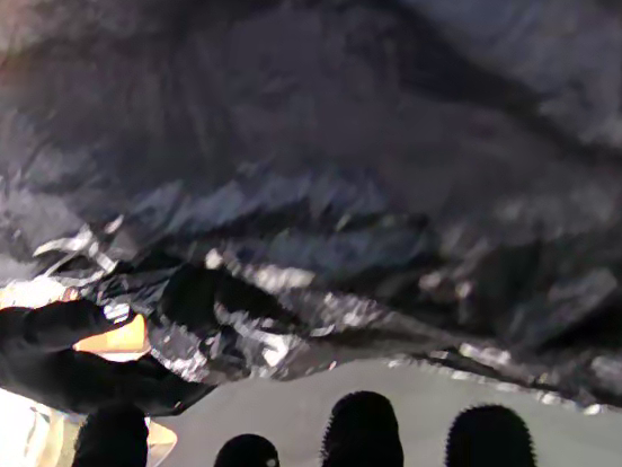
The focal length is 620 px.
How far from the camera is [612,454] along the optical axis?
544 mm

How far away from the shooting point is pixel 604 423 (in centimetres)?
55.5

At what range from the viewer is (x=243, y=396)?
0.900 m

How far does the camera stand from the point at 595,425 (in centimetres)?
56.0

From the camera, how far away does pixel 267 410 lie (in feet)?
2.796

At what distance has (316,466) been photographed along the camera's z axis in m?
0.762

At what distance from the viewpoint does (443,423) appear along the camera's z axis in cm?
65.6

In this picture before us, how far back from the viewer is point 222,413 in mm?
924

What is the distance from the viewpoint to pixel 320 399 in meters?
0.788
